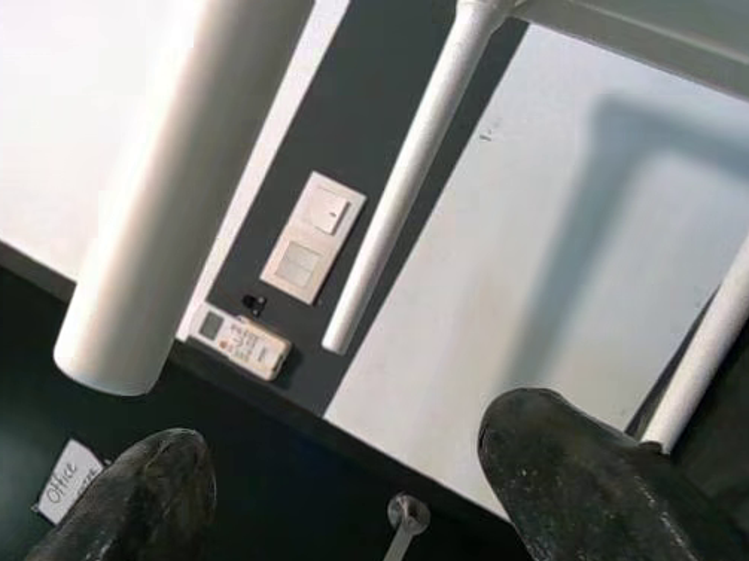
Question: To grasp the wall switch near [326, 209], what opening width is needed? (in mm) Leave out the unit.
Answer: 75

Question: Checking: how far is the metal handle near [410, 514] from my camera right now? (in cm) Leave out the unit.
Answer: 85.1

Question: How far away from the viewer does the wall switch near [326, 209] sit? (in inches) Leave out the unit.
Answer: 30.2

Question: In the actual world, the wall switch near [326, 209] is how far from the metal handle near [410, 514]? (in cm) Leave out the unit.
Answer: 43.6

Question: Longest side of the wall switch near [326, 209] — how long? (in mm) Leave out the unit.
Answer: 151

